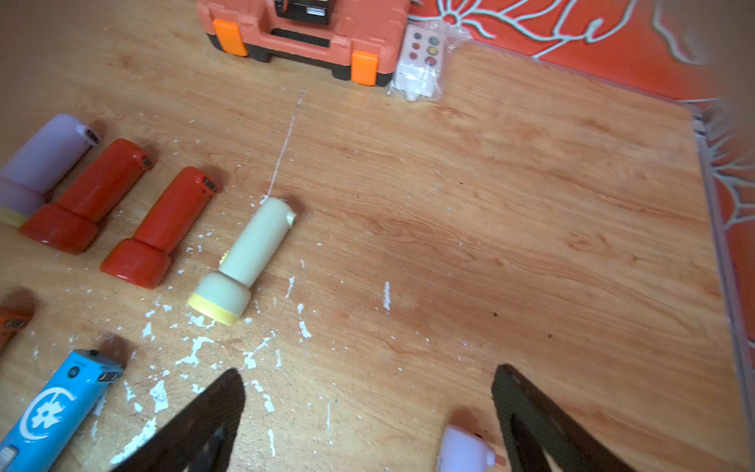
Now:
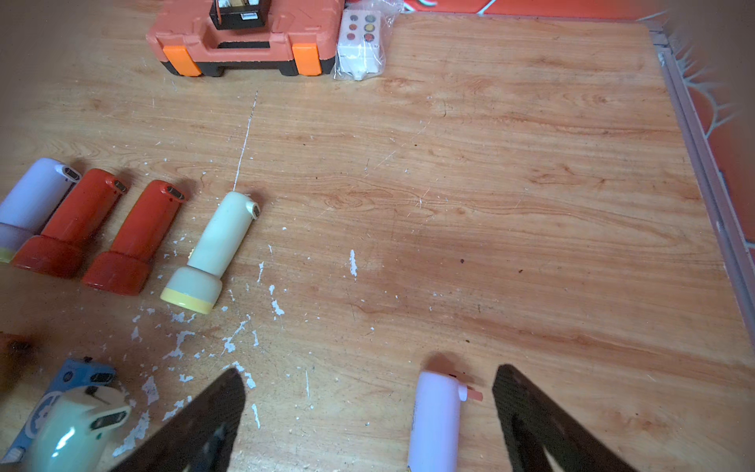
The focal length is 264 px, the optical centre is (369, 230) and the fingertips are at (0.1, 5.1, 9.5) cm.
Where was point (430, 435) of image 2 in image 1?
out of view
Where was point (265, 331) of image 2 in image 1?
[289, 353]
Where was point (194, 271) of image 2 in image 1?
[224, 278]
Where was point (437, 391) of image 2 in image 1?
[465, 452]
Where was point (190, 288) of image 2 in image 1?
[218, 296]
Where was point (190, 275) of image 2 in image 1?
[220, 282]
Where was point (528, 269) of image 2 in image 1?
[557, 335]
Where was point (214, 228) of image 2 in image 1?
[251, 233]
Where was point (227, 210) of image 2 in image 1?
[266, 216]
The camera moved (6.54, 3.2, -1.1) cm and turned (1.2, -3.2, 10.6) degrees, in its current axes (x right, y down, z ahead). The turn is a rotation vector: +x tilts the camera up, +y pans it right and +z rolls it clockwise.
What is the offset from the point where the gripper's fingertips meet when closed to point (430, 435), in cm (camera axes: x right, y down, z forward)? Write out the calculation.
Same point in image 1: out of view, so can't triangulate
Depth ≈ 20.4 cm
Right of the camera ≈ 4.8 cm
Down from the camera ≈ 14.8 cm
From the fingertips = (right, down, depth) - fingertips = (4.8, 14.8, 20.4) - (0.1, 5.1, 9.5) = (4.7, 9.7, 10.9) cm
Between the fingers? no
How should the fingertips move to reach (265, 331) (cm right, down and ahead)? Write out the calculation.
Same point in image 1: (289, 353)
Lens distortion: small
With the camera's turn undone = (289, 353) rotated by (-1.2, 3.2, -10.6) degrees = (328, 369)
Shift in x = 328 - 265 = 63 px
Pixels from centre = 328 - 369 = -41 px
Depth = (focal length * move right - pixels from centre * move ahead) / shift = (264 * 6.54 - (-41) * (-1.1)) / 63 = (1726.56 - 45.1) / 63 = 1681.46 / 63 = 26.7 cm
Right of the camera ≈ -10.5 cm
Down from the camera ≈ 9.6 cm
From the fingertips = (right, down, depth) - fingertips = (-10.5, 9.6, 26.7) - (0.1, 5.1, 9.5) = (-10.6, 4.5, 17.2) cm
Between the fingers? no
